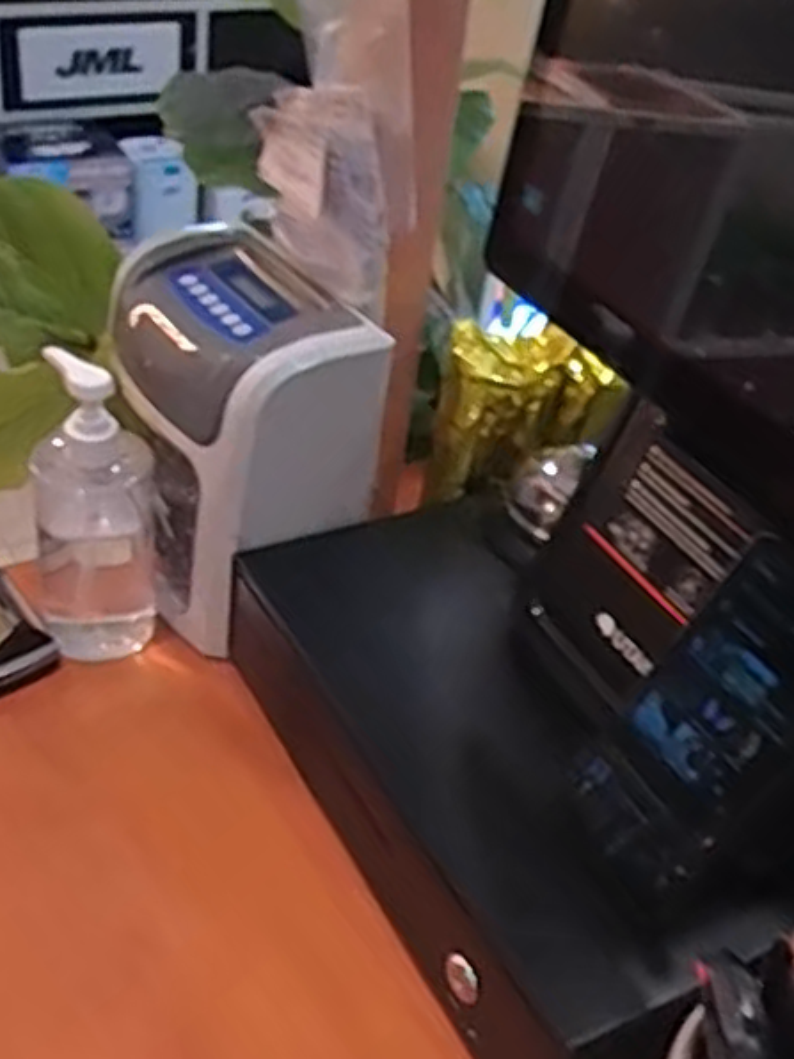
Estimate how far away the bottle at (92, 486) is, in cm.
68.5
